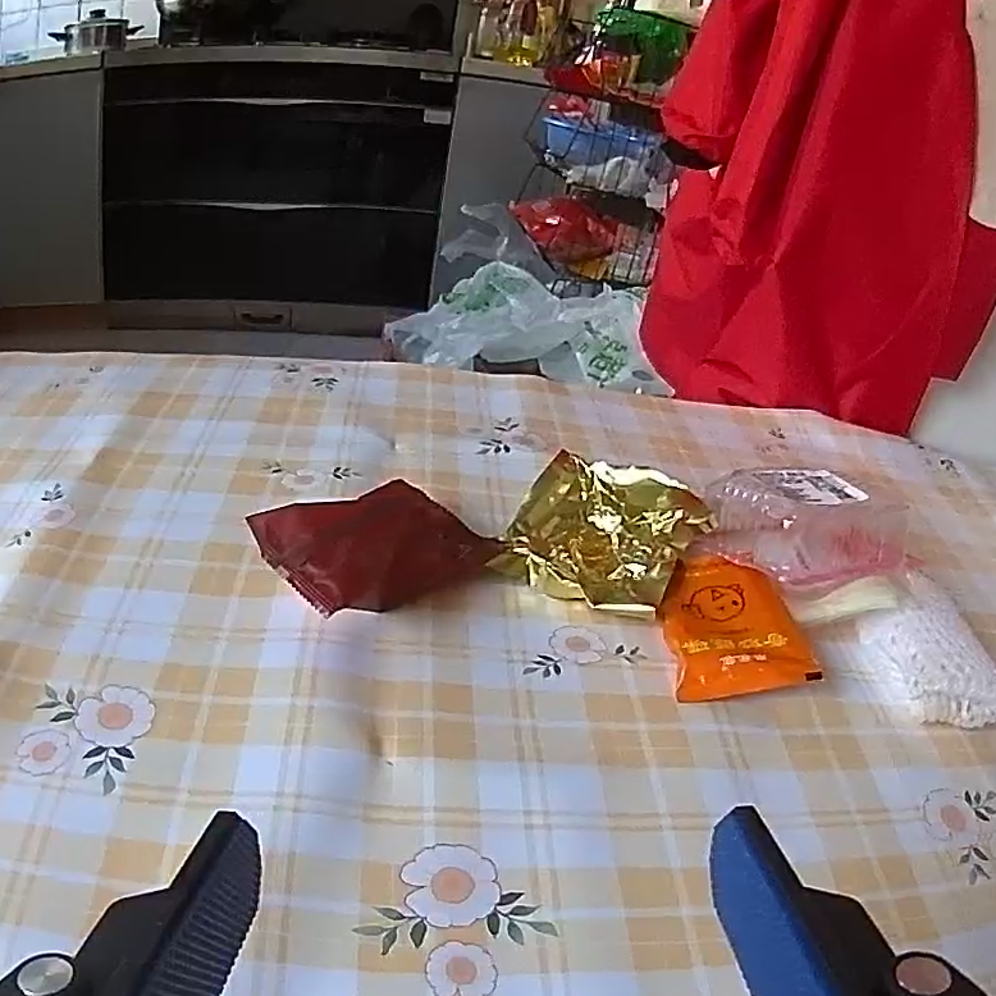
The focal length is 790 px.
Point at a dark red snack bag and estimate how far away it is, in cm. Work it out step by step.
Location: (382, 549)
Edge pixels: (365, 494), (392, 608)
Span in pixels = √((392 − 365)² + (608 − 494)²) = 117 px
Physical span ≈ 5.9 cm
Depth = focal length × physical span ÷ span in pixels = 790 × 5.9 ÷ 117 = 39.8 cm
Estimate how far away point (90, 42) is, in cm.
162.5
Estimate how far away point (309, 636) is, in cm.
38.9
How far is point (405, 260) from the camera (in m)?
1.898
